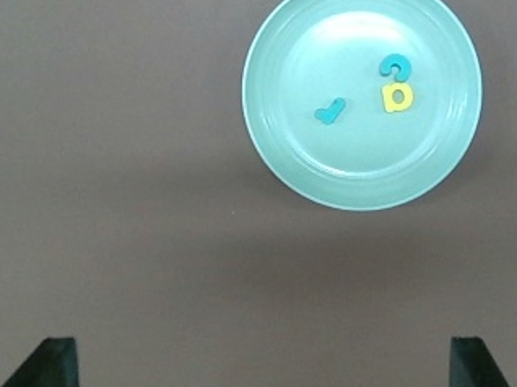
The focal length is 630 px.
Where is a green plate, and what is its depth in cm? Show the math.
Position in the image: (356, 137)
Opposite edges: (243, 91), (480, 91)
Span in the image = 480 - 243 = 237 px
Physical span: about 19.6 cm
Depth = focal length * physical span / span in the image = 630 * 19.6 / 237 = 52.1 cm
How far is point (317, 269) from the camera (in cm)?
56.3
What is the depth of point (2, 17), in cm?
55.2
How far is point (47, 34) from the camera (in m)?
0.551
